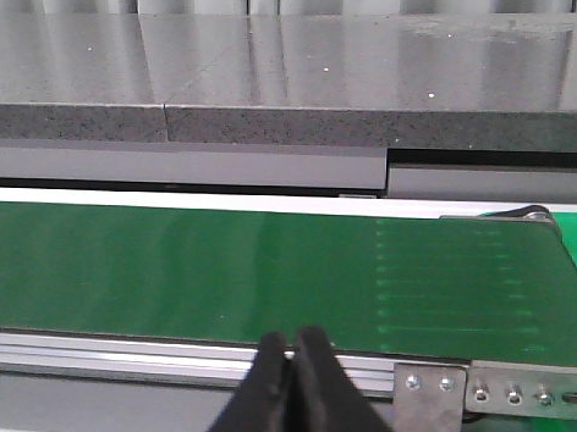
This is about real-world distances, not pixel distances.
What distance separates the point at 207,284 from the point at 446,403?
0.483ft

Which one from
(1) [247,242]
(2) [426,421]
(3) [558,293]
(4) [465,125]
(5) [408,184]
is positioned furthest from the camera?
(5) [408,184]

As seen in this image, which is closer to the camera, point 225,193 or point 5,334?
point 5,334

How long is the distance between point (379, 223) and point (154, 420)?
0.193 m

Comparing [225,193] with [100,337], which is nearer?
[100,337]

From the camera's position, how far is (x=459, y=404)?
0.969ft

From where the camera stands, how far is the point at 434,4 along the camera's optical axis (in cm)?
110.2

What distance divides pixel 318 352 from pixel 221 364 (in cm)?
21.7

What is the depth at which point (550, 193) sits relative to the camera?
23.67 inches

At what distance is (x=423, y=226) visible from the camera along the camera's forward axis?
1.353 ft

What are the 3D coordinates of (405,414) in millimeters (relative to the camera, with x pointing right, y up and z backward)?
(58, -99, -303)

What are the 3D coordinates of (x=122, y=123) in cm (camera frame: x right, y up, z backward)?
(-16.7, 9.3, -60.7)

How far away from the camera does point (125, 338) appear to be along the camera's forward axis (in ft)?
1.026

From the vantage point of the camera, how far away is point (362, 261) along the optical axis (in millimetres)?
373

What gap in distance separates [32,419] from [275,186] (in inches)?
13.48

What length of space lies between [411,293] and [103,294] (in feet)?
0.578

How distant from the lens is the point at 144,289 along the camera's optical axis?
0.350 meters

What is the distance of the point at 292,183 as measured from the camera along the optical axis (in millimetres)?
630

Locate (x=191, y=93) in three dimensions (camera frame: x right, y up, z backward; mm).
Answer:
(-102, 129, -632)

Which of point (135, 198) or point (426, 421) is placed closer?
point (426, 421)

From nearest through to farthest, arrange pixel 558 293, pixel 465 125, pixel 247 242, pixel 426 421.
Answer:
pixel 426 421, pixel 558 293, pixel 247 242, pixel 465 125

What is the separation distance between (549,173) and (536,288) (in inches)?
11.31

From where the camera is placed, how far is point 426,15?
109.6 cm
